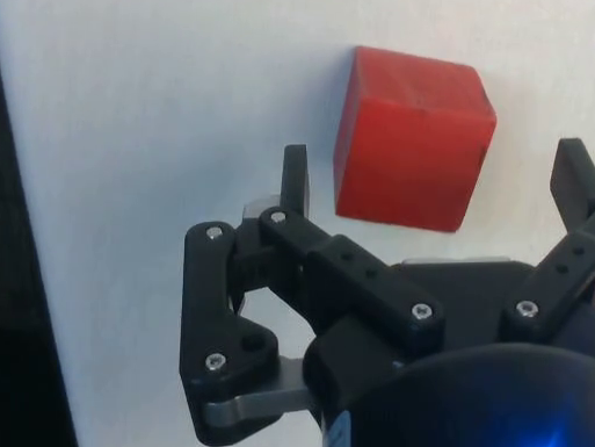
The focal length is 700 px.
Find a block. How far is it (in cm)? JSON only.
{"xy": [418, 122], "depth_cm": 24.4}
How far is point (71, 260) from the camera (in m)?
0.339
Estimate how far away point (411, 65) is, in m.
0.272
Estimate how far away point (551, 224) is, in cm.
33.1
